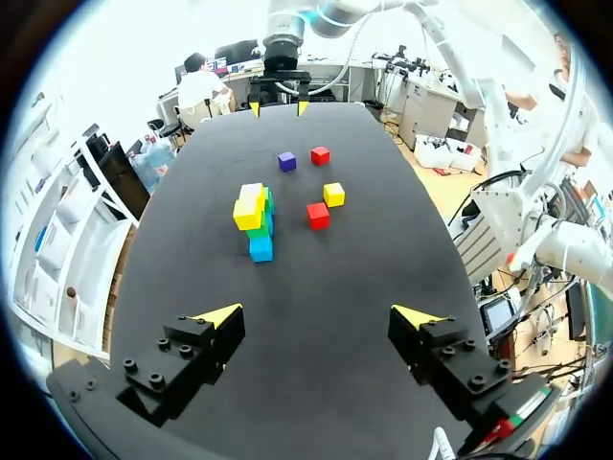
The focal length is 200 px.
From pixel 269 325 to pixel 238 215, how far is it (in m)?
0.15

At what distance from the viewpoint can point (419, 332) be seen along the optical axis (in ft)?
0.24

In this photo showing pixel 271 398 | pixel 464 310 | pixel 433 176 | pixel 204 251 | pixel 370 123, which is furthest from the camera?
pixel 433 176

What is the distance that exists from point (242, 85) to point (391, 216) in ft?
9.88

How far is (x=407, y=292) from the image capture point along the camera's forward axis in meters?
0.28

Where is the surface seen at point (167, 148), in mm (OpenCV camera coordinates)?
(-1498, -877, 1490)

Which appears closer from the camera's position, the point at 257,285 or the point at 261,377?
the point at 261,377

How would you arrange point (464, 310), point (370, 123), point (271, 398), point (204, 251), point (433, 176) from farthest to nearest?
point (433, 176)
point (370, 123)
point (204, 251)
point (464, 310)
point (271, 398)

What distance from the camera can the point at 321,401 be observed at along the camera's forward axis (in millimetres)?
194

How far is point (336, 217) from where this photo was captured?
1.179ft

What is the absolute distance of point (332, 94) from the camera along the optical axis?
2350 mm

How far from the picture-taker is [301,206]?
374 millimetres

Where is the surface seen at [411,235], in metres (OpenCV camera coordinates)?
(0.173, 0.001, 0.337)

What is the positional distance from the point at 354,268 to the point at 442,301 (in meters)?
0.16

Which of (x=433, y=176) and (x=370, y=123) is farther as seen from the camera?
(x=433, y=176)

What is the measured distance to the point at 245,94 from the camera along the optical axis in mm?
2301

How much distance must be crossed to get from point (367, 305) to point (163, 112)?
10.634 feet

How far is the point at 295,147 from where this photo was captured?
1.620 feet

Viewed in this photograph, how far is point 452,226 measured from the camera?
87.2 centimetres

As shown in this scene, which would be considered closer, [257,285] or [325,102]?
[257,285]

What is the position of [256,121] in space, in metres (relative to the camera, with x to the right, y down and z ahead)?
(-0.209, -0.401, 0.610)

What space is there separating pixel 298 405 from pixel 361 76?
127.13 inches

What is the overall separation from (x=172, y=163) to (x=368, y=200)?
58.2 cm
